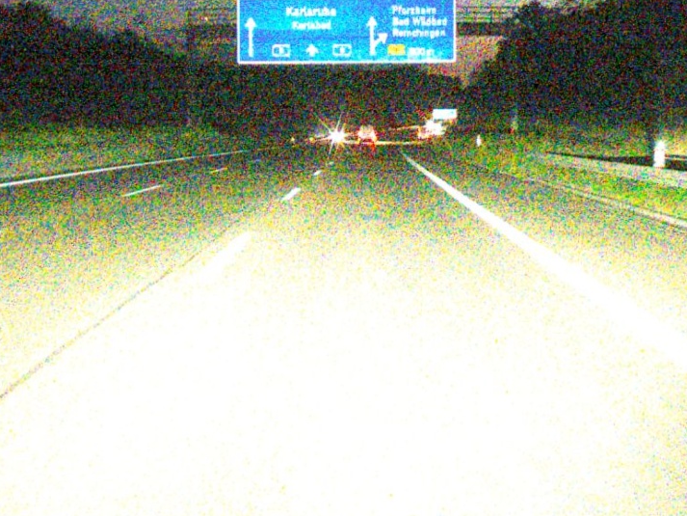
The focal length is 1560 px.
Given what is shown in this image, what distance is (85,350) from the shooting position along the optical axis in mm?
10845

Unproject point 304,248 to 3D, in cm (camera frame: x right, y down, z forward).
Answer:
(-48, -13, 1984)

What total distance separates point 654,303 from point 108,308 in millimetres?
4883

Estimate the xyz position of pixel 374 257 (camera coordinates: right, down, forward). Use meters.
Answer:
(0.37, -0.01, 18.81)

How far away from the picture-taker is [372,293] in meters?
14.8

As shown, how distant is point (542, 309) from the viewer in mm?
13617

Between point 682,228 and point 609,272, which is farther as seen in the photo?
point 682,228

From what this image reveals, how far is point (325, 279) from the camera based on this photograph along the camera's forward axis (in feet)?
53.0

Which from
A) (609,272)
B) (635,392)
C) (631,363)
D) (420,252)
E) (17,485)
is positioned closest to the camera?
(17,485)

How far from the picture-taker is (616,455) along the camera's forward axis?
755cm

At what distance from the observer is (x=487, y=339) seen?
38.1 ft

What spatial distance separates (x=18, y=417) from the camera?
835cm

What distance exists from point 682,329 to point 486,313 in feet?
5.66

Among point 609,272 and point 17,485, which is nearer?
point 17,485

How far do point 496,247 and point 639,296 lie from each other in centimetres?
607

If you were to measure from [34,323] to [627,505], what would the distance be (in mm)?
6767

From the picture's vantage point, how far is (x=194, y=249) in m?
19.4

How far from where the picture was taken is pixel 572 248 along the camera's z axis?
2046cm

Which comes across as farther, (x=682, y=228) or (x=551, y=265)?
(x=682, y=228)

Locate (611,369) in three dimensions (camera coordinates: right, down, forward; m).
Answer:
(1.74, 0.69, 10.15)

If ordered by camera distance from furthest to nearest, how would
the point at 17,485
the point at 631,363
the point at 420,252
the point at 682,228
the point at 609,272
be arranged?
the point at 682,228 → the point at 420,252 → the point at 609,272 → the point at 631,363 → the point at 17,485

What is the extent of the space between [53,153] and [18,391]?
4163 centimetres

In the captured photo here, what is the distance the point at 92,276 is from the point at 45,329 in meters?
4.18
